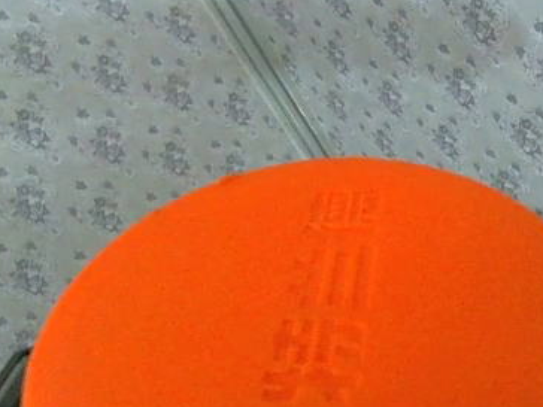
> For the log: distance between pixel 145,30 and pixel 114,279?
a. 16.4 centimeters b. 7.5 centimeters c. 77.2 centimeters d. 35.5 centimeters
c. 77.2 centimeters
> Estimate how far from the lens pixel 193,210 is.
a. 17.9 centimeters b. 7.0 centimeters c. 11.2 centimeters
b. 7.0 centimeters
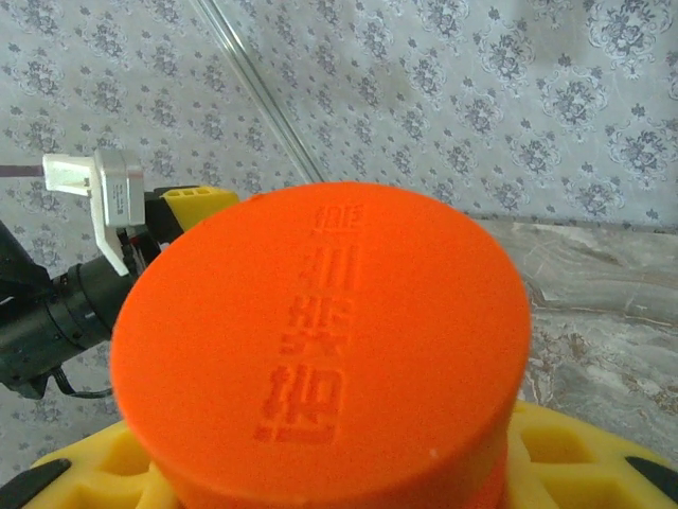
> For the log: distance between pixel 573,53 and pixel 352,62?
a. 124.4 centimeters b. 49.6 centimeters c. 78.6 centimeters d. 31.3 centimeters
d. 31.3 centimeters
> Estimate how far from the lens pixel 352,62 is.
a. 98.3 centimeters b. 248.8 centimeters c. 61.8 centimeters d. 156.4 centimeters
c. 61.8 centimeters
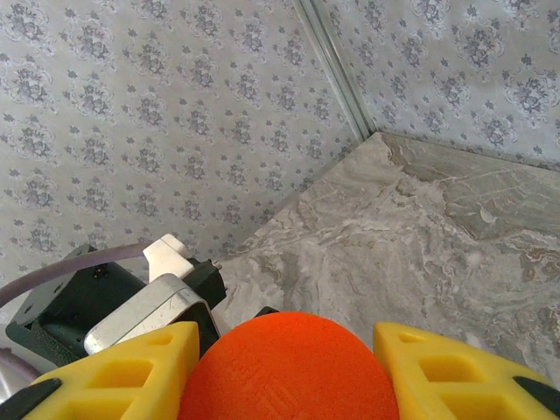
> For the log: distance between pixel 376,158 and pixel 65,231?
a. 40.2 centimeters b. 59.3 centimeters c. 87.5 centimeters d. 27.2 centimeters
b. 59.3 centimeters
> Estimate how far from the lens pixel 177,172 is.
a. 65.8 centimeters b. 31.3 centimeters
a. 65.8 centimeters
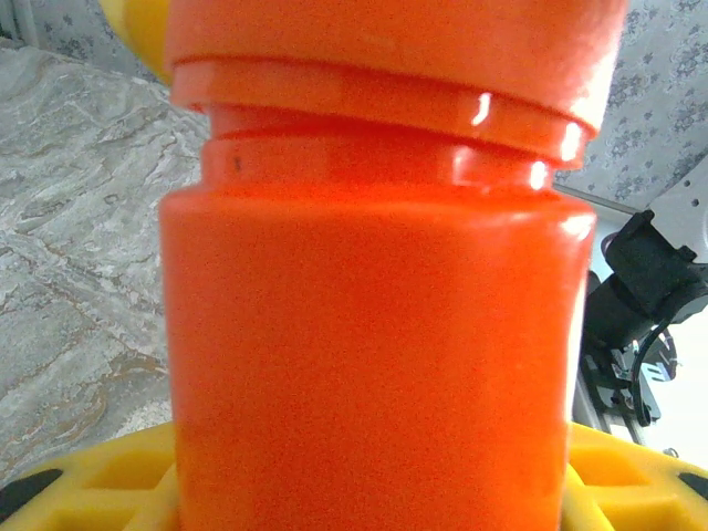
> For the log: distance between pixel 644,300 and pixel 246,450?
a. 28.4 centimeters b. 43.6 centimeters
b. 43.6 centimeters
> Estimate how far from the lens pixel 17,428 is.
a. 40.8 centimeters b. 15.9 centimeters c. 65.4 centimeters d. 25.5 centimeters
d. 25.5 centimeters
